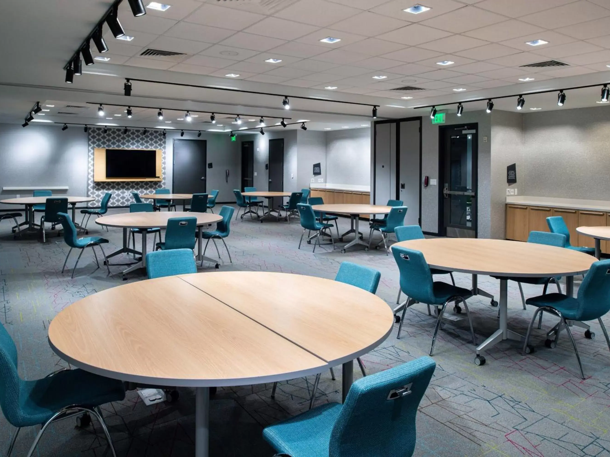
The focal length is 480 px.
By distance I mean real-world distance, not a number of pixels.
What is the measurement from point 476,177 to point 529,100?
6.60 ft

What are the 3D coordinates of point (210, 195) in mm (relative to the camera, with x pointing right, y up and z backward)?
(-2472, 865, -12561)

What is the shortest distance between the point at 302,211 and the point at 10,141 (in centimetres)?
1178

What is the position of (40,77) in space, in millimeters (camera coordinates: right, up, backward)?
(-4028, 2308, -7331)

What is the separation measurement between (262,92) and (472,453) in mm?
7010

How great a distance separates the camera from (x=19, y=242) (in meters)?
9.67

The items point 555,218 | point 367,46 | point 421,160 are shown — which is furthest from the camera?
point 421,160

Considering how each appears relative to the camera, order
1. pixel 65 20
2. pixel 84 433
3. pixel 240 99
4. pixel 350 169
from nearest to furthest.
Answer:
pixel 84 433
pixel 65 20
pixel 240 99
pixel 350 169

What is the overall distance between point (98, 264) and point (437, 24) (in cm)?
593

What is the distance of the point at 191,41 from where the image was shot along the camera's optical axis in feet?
17.6

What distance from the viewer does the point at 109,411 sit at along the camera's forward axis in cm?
309

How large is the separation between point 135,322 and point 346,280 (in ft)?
4.95

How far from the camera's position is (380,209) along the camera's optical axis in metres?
9.23

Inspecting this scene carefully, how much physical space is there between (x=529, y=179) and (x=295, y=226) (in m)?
5.82

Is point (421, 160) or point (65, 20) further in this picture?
point (421, 160)

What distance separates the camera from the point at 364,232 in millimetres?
11781

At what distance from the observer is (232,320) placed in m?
2.48

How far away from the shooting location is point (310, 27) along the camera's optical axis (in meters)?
4.78

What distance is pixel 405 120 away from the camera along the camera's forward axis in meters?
11.8

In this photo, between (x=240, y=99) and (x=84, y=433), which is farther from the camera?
(x=240, y=99)

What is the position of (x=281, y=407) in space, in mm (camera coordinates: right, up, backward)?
(-155, -1183, -3171)

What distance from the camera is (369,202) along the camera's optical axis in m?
13.6

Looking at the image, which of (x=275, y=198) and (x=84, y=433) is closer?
(x=84, y=433)
